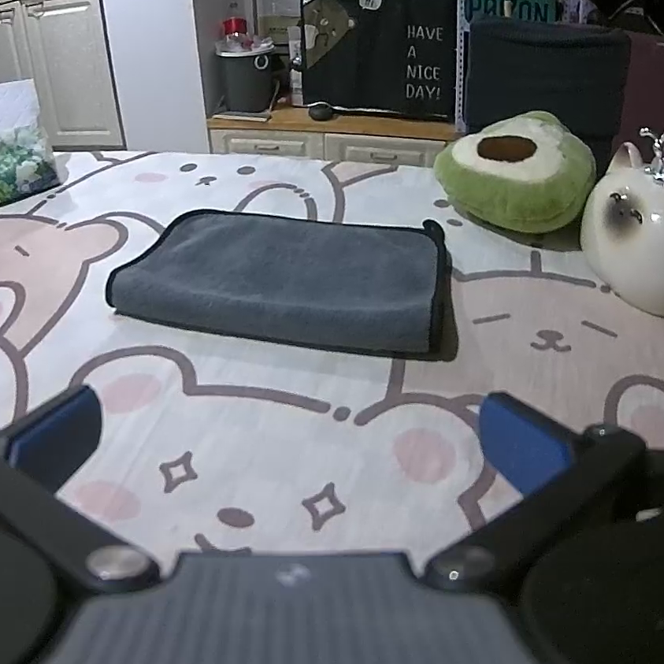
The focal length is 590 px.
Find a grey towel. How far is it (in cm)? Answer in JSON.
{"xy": [259, 276], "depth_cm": 55.0}
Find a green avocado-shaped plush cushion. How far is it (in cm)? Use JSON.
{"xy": [521, 174], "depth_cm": 55.8}
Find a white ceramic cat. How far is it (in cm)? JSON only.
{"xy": [657, 245], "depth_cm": 45.2}
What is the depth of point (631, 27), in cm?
170.2
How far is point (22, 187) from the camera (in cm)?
75.2
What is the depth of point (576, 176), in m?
0.555
